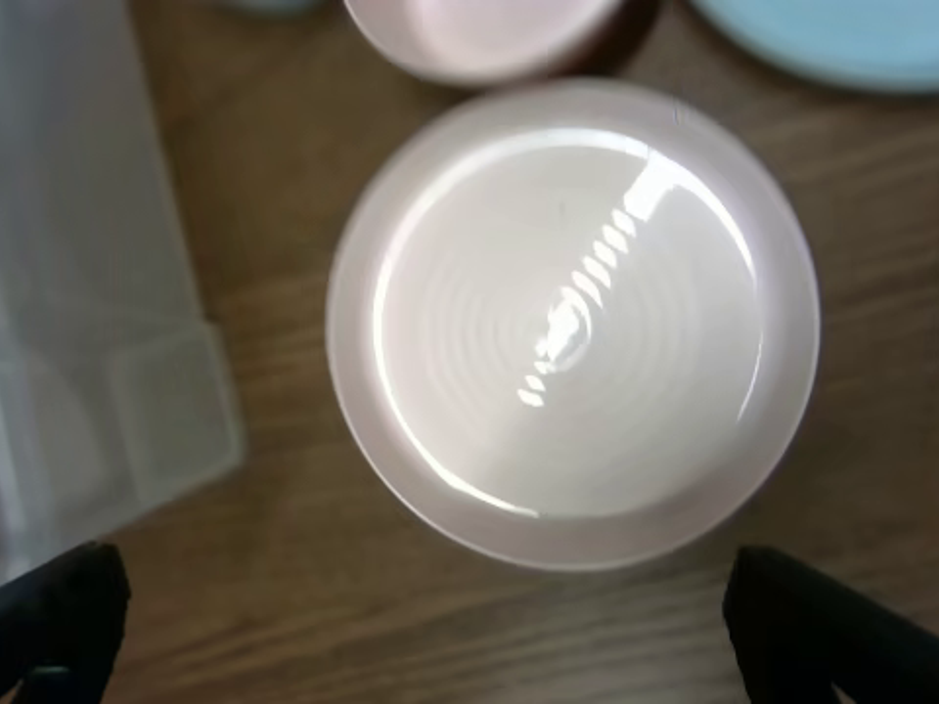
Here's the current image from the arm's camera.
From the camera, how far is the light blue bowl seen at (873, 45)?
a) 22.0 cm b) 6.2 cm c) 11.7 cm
a
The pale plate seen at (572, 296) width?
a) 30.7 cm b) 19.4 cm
b
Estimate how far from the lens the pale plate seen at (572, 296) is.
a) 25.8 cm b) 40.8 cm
a
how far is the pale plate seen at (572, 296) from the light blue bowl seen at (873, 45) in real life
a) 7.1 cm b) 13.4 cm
b
